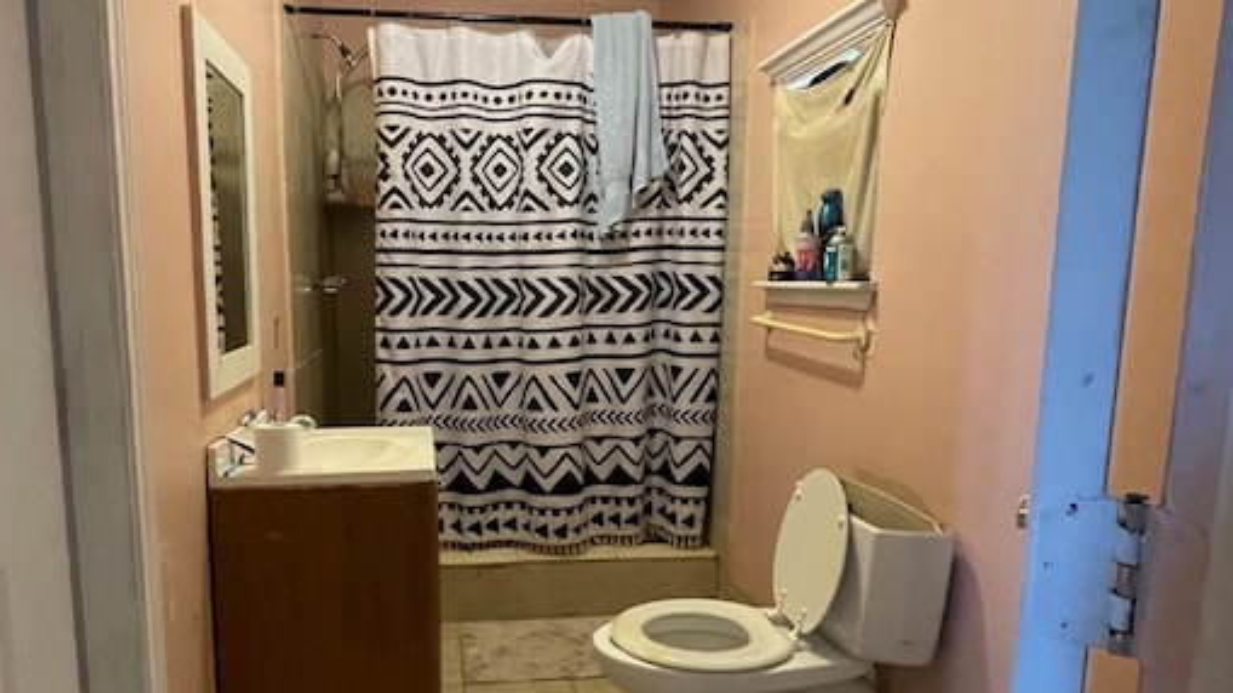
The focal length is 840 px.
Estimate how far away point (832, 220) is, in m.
2.135
